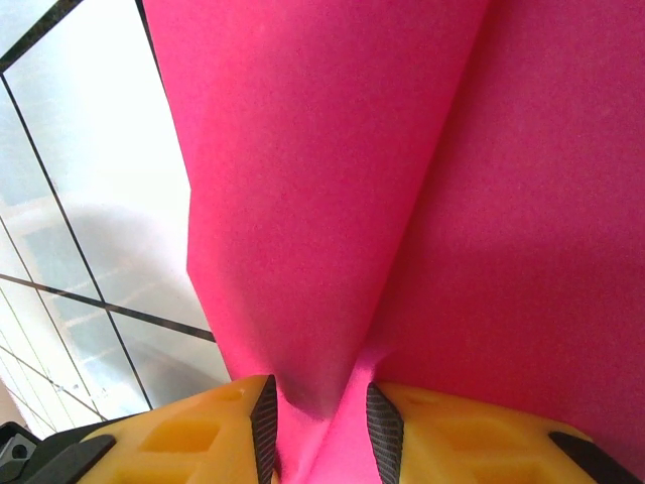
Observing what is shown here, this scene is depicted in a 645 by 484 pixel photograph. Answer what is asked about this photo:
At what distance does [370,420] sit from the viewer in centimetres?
8.6

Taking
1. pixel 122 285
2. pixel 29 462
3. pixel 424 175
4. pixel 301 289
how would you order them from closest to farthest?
pixel 424 175 → pixel 301 289 → pixel 29 462 → pixel 122 285

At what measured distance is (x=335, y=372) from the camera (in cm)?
8.9

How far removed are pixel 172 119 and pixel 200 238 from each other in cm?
2.9

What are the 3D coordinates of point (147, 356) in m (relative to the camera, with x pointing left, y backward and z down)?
(0.075, -0.169, 0.047)

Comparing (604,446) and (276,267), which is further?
(276,267)

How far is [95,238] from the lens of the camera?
0.498 feet

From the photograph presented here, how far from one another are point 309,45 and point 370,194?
2.5cm

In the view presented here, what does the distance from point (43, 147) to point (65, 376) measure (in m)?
0.22

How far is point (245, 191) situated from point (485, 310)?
50mm

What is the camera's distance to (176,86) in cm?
8.6

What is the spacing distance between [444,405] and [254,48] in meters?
0.07

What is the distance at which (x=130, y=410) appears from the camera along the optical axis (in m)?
0.22

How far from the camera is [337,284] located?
0.08m

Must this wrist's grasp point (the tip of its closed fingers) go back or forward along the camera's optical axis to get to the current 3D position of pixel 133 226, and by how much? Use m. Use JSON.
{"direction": "forward", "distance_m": 0.035}

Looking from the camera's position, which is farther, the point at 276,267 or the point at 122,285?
the point at 122,285

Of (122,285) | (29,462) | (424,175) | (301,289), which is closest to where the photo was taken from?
(424,175)

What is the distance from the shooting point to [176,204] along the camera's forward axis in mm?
108

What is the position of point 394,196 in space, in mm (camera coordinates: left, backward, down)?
(-12, -64, -8)

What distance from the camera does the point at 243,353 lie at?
0.11m

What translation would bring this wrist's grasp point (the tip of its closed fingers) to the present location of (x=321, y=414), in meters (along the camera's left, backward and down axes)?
(0.002, -0.005, 0.007)

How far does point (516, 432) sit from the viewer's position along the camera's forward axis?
0.06m

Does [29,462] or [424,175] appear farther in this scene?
[29,462]

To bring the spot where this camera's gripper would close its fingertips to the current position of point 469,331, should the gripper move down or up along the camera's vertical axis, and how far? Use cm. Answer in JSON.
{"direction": "up", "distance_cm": 2.0}

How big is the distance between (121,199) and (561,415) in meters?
0.13

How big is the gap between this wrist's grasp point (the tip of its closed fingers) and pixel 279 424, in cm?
2.5

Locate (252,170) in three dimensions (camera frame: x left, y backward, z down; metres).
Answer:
(0.014, -0.078, -0.015)
